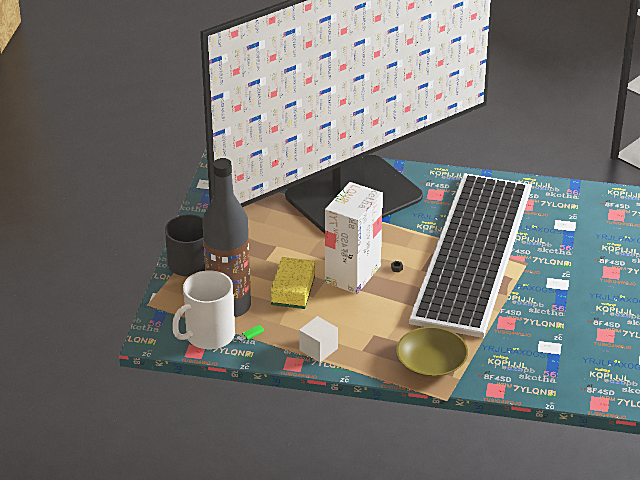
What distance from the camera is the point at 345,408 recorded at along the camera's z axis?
3.73 metres

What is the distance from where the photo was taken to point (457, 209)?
3.11 meters

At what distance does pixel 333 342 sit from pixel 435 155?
5.607ft

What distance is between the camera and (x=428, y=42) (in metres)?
3.06

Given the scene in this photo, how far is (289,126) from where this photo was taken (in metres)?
2.97

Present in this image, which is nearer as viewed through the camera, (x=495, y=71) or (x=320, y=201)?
(x=320, y=201)

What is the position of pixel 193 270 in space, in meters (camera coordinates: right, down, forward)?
(-0.223, 0.054, 2.985)

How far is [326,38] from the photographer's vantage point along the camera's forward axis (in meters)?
2.91

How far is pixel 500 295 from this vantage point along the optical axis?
2951 millimetres

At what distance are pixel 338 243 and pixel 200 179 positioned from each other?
423mm

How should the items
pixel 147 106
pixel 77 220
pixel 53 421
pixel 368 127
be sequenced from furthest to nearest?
pixel 147 106, pixel 77 220, pixel 53 421, pixel 368 127

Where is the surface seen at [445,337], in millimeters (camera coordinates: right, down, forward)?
(211, 164, 2844)

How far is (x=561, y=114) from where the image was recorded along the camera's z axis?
4611 millimetres

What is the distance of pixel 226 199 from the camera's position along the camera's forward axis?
2.77 metres

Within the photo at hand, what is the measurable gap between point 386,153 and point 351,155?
1.38m

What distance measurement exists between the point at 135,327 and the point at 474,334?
1.890ft

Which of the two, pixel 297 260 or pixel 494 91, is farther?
pixel 494 91

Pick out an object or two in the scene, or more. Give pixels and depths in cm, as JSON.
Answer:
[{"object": "cube", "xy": [318, 339], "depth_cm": 279.5}, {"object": "monitor", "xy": [337, 93], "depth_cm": 299.3}]
